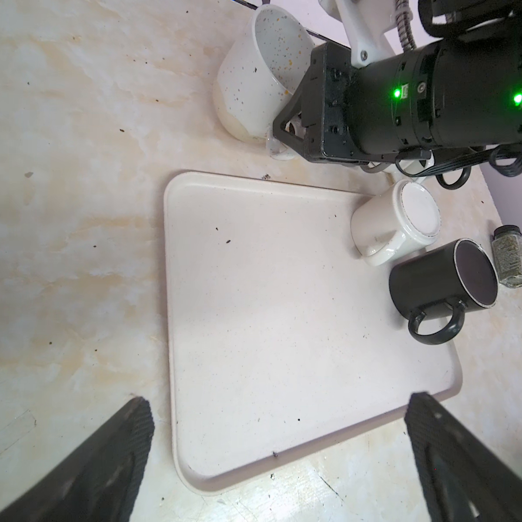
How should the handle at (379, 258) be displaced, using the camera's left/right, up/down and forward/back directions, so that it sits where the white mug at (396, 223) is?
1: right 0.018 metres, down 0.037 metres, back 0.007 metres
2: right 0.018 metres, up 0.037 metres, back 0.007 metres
2: right 0.018 metres, up 0.037 metres, back 0.007 metres
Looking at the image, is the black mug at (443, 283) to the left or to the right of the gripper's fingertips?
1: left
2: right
2: right
